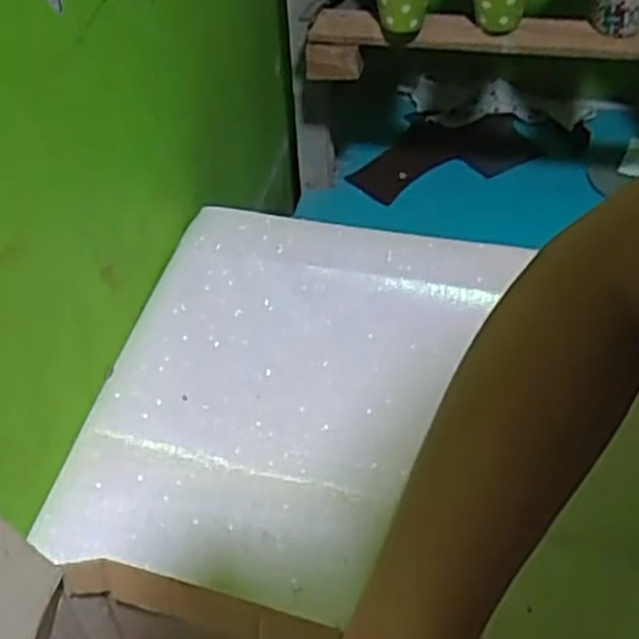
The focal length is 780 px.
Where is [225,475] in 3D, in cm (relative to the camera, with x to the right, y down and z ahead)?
(-6.2, 10.3, 51.9)

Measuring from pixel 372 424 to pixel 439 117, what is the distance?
0.566m

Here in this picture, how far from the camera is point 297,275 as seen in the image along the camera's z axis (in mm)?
621

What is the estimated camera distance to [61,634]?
394 mm

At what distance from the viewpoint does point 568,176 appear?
90.4 cm

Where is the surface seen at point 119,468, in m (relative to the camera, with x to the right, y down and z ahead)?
(-0.134, 0.099, 0.518)

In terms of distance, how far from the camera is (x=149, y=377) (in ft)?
1.848

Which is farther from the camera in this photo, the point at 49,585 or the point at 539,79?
the point at 539,79

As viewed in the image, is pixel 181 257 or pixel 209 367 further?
pixel 181 257

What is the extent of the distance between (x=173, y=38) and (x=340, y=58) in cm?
16.3

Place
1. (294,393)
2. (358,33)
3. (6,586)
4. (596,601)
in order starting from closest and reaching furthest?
(6,586) < (596,601) < (294,393) < (358,33)

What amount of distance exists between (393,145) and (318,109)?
0.102 meters

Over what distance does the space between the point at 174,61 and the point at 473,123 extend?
406 millimetres

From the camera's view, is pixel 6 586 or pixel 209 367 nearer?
pixel 6 586

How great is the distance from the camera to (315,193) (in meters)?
0.901

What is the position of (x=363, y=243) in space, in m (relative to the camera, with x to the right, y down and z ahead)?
(0.035, -0.063, 0.637)

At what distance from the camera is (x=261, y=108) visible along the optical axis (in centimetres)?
89.3

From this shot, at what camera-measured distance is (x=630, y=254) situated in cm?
29.2

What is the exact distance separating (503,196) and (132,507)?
1.900 ft

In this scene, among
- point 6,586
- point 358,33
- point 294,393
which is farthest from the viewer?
point 358,33

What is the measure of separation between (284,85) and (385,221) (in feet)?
0.635

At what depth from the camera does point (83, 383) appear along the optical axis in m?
0.563

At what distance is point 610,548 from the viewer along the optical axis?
18.91 inches
